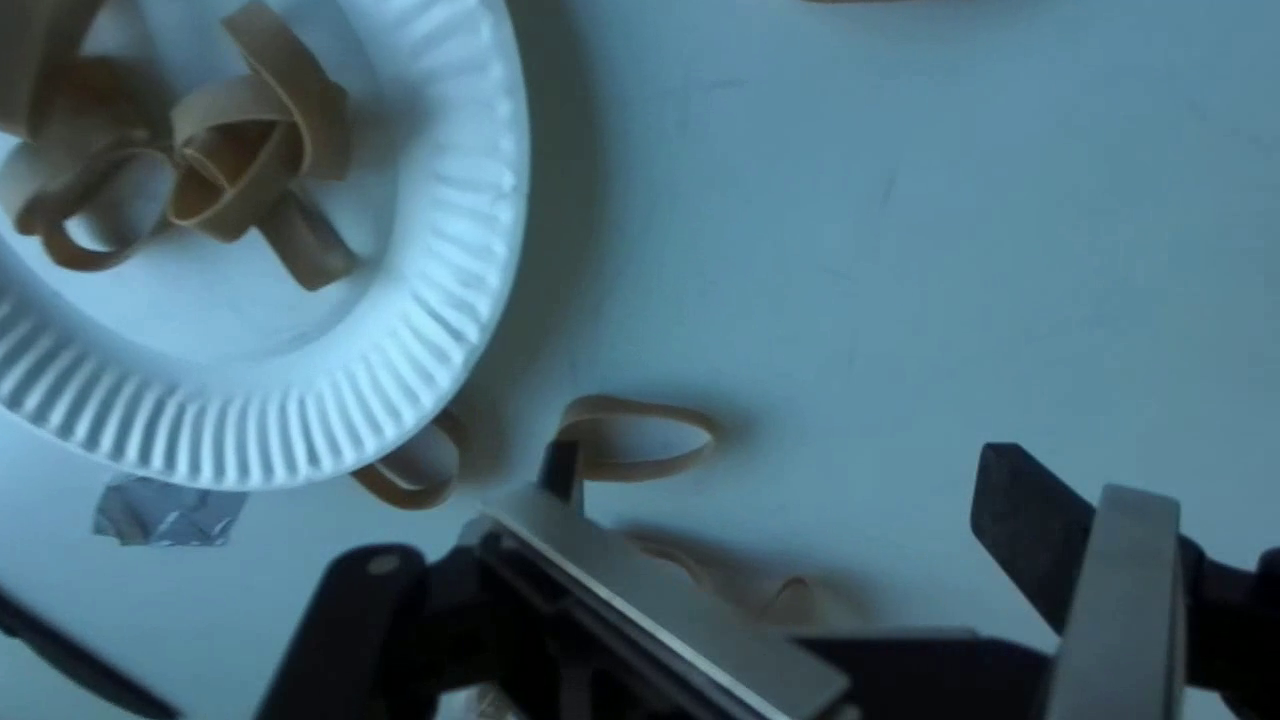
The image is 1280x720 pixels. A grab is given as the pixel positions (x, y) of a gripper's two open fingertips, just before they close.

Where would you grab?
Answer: [[635, 496], [643, 372]]

